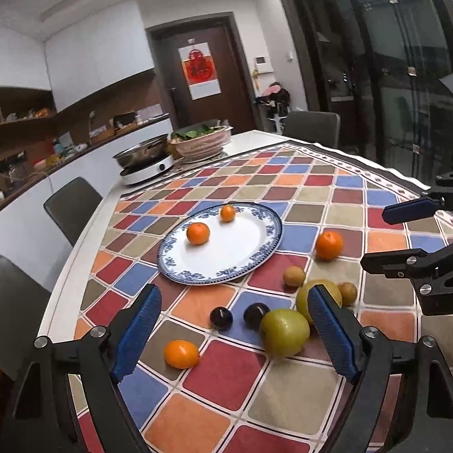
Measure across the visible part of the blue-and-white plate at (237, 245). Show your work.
Real size ≈ 21.4 cm
Edge pixels: (158, 264), (281, 223)
Size in the image = √((281 - 158)² + (264 - 223)²) = 130 px
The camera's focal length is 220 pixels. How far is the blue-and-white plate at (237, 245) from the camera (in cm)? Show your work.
Distance from the camera = focal length · real size / size in the image = 220 · 21.4 / 130 = 36.2 cm
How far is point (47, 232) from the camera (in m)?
0.925
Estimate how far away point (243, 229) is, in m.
0.391
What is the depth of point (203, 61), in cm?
194.1
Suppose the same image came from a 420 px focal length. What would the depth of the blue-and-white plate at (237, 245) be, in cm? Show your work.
Distance from the camera = focal length · real size / size in the image = 420 · 21.4 / 130 = 69.1 cm
